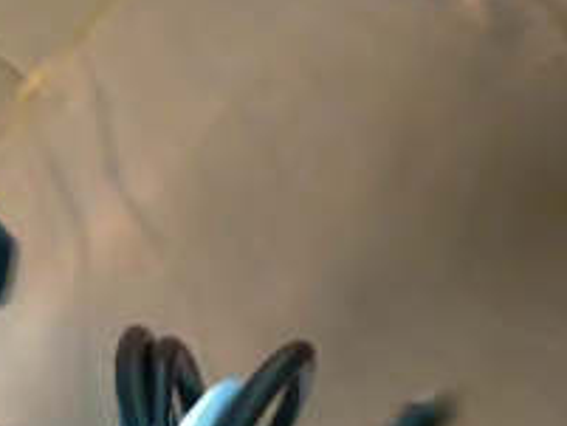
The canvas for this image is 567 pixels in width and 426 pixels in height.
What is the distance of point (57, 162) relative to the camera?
0.688m

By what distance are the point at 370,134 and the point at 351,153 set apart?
0.039ft

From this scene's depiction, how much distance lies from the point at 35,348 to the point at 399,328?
0.283 meters

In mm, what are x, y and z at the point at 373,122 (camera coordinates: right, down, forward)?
(37, -39, 405)

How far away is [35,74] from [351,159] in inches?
21.48

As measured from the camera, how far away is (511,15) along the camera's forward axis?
1.239ft

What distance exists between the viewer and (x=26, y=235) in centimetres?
65.2

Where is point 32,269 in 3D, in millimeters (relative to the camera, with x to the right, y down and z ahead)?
(-171, 38, 606)

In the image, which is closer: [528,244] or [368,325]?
[528,244]

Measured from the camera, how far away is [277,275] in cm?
39.1

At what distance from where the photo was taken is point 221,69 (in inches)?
22.02

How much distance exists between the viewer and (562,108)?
328mm

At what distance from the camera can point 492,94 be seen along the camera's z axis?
358mm

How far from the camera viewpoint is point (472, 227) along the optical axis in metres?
0.325

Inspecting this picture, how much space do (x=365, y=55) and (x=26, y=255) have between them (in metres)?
0.305

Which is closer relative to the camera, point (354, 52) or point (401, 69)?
point (401, 69)

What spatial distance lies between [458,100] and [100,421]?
21.9 centimetres

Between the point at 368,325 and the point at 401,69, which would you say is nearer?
the point at 368,325

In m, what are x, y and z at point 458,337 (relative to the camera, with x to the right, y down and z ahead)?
(0.054, 0.040, 0.300)

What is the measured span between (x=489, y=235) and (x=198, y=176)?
217 millimetres

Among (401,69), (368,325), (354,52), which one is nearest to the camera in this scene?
(368,325)

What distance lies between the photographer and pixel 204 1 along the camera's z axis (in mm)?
646

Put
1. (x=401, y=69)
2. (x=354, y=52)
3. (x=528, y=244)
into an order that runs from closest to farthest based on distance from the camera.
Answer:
(x=528, y=244) → (x=401, y=69) → (x=354, y=52)
